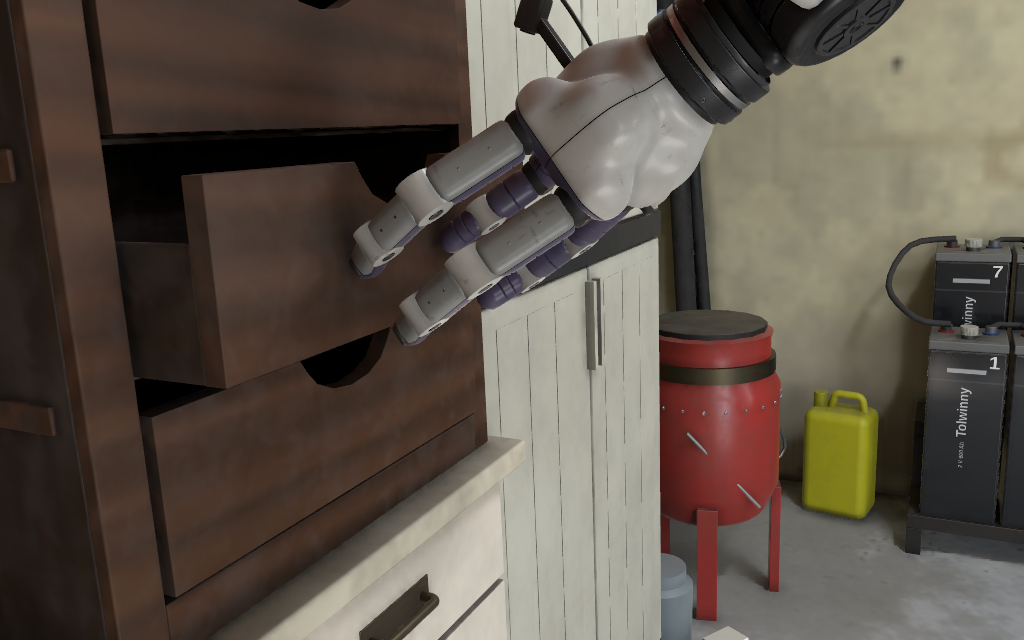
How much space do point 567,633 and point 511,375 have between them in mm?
481

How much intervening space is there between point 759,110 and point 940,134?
0.542m

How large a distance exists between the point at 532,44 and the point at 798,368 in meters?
2.133

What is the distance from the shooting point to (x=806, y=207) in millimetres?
2860

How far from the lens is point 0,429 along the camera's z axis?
1.936ft

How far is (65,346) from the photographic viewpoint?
542 millimetres

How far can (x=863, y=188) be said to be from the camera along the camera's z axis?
2.772 m

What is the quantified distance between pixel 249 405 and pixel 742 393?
164.5cm

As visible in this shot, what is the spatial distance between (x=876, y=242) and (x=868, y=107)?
41.9cm

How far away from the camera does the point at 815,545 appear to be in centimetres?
260.4

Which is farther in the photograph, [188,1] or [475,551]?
[475,551]

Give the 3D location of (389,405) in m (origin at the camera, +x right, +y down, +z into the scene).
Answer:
(-0.116, 0.081, 0.837)

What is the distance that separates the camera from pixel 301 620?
2.261ft

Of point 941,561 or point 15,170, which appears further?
point 941,561

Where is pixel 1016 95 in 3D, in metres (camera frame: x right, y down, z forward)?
(1.451, -0.646, 2.540)

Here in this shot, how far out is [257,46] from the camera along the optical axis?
2.145 feet

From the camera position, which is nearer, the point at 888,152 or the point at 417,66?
the point at 417,66

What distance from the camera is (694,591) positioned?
237.8 centimetres

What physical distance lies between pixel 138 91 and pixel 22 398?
21.2 centimetres

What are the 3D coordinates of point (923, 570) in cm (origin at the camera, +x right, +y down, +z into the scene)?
(113.5, 69.1, 243.6)

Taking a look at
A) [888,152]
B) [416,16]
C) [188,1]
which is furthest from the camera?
[888,152]

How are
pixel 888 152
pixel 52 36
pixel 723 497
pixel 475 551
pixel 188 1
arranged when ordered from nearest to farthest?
1. pixel 52 36
2. pixel 188 1
3. pixel 475 551
4. pixel 723 497
5. pixel 888 152

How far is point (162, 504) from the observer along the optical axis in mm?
600
